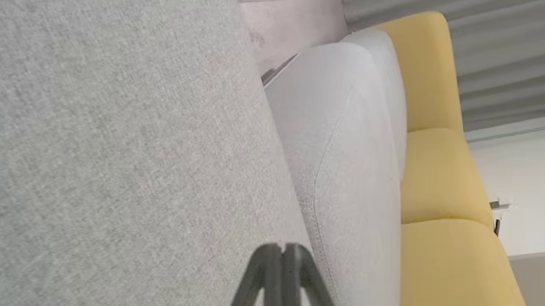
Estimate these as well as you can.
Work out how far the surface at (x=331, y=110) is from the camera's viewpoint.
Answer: About 0.892 meters.
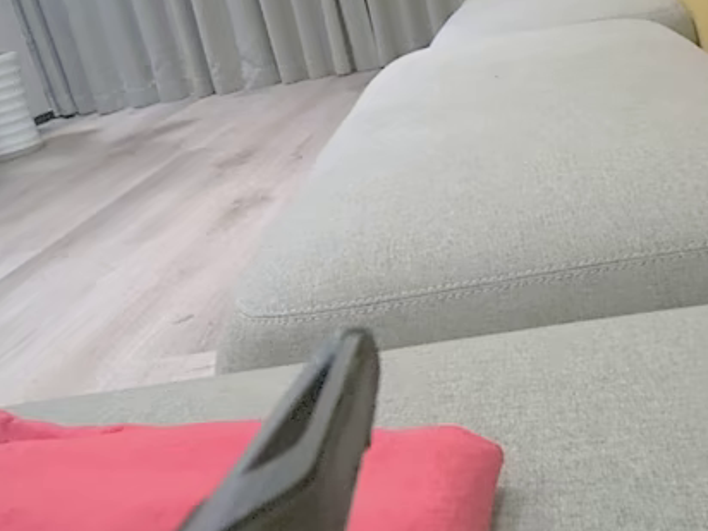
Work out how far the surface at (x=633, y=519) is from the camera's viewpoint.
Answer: About 0.264 meters.
